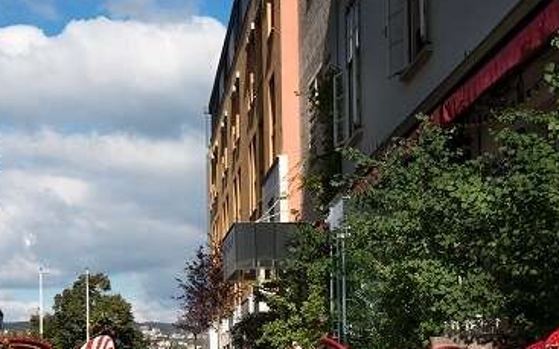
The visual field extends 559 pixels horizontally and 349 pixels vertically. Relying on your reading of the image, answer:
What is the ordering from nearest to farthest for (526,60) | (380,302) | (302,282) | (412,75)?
(526,60) < (380,302) < (412,75) < (302,282)

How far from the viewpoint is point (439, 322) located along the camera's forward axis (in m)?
12.4

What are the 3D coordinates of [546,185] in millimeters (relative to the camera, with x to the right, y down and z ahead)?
(1877, 76, 9748)

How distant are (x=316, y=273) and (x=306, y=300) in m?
3.44

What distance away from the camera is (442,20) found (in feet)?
56.7

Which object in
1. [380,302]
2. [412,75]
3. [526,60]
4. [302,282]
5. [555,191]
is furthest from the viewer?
[302,282]

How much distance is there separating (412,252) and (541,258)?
8.34 feet

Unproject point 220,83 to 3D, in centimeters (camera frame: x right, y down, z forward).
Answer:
(-275, -422, 6379)

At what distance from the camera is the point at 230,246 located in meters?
30.8

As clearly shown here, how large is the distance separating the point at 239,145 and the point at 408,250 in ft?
126

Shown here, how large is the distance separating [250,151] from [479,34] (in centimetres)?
3025

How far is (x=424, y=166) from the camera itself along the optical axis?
42.9 feet

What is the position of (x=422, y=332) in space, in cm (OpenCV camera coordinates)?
(132, 146, 1274)

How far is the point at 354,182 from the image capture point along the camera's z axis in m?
16.4

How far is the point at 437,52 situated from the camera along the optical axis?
1751cm

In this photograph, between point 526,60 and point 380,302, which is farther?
point 380,302

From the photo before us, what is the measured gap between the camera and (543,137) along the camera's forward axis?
10409 mm

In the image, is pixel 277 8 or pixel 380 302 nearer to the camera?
pixel 380 302

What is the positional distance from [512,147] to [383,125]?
10595 mm

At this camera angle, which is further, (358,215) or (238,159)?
(238,159)

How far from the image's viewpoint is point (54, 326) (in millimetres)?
44411

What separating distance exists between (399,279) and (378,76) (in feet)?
31.1

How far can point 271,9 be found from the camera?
122ft
